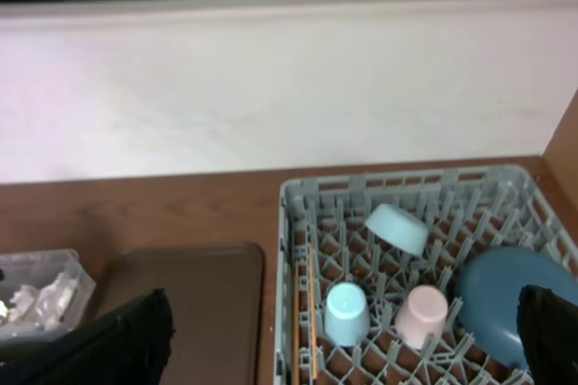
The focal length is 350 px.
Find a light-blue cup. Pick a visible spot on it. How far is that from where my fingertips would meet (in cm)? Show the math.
Where the fingertips would meet: pixel (335, 317), depth ≈ 9.5 cm
Light-blue cup: pixel (347, 320), depth ≈ 49.3 cm
Forward = object depth − fingertip depth = 49.3 − 9.5 = 39.8 cm
Right of the fingertips ≈ 1.6 cm
Down from the fingertips ≈ 15.1 cm
Total distance = √(forward² + right² + down²) = √(39.8² + 1.6² + 15.1²) = 42.6 cm
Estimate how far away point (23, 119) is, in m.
0.715
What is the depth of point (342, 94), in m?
0.713
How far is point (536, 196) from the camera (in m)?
0.656
